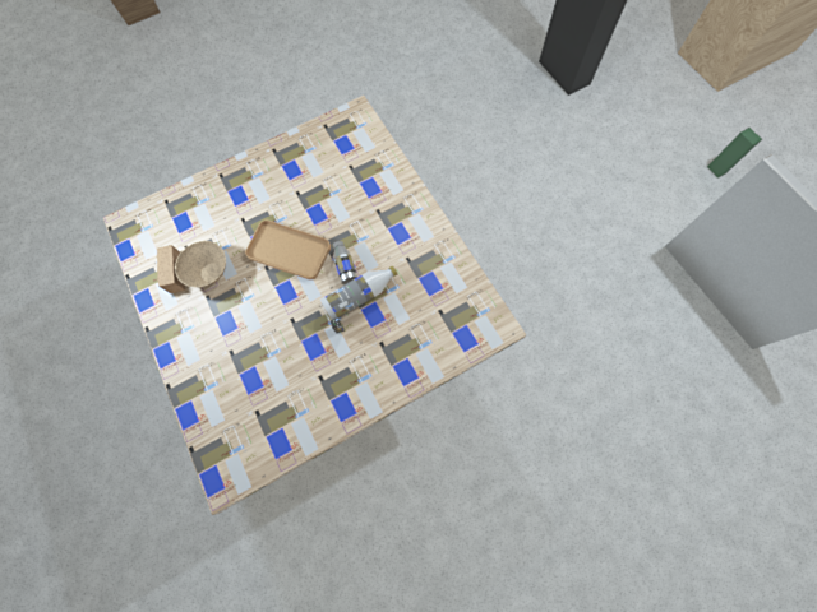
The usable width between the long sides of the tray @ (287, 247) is 125 mm.
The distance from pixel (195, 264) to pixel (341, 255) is 425 mm.
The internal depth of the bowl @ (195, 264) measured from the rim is 64 mm.
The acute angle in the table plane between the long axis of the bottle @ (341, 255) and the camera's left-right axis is 72°.
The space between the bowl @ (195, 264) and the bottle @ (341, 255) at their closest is 292 mm.
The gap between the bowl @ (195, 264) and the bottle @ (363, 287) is 278 mm.
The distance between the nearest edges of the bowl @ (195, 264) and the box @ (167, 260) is 14 mm.
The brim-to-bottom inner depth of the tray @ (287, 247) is 17 mm.
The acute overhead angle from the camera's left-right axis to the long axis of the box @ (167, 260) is 77°.
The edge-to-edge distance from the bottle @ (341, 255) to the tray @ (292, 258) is 13 mm.
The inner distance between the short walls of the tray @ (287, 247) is 223 mm.
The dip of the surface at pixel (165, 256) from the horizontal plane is 2°.
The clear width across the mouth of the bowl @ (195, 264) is 137 mm.
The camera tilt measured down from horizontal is 71°.
